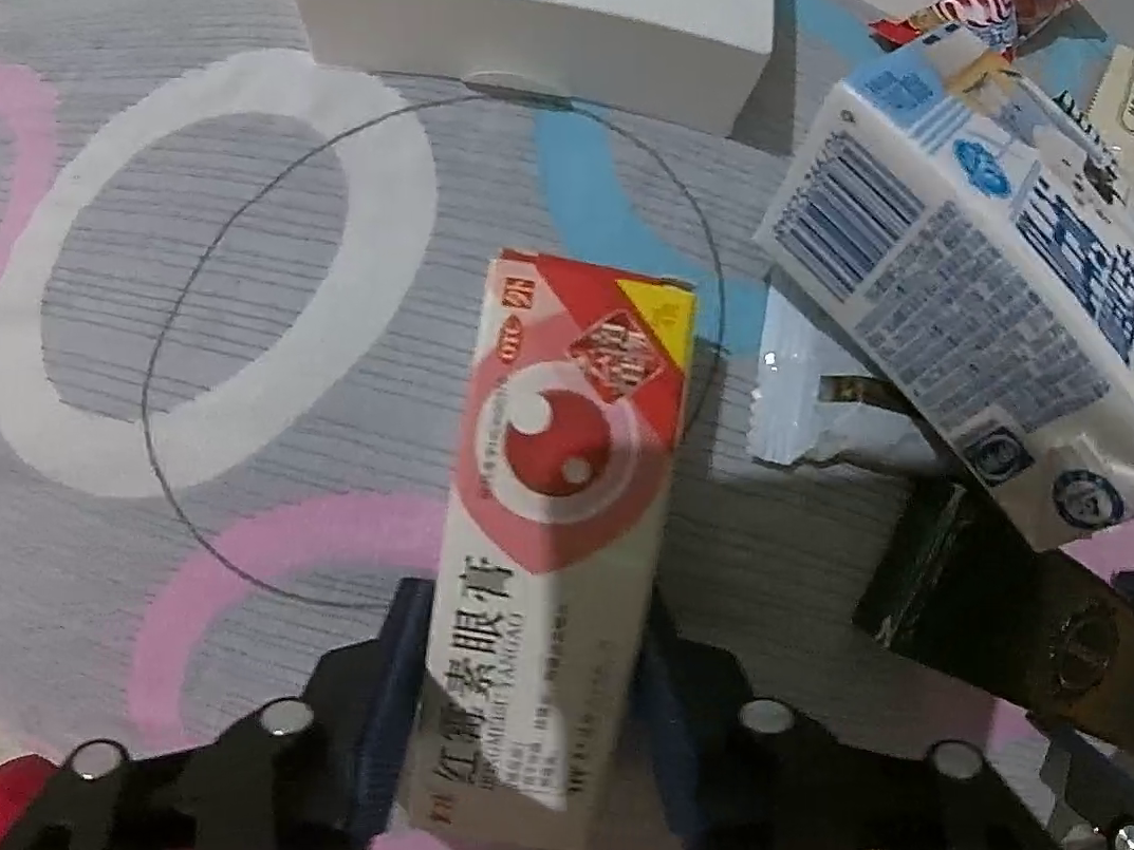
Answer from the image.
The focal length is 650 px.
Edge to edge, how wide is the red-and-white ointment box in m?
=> Roughly 0.033 metres.
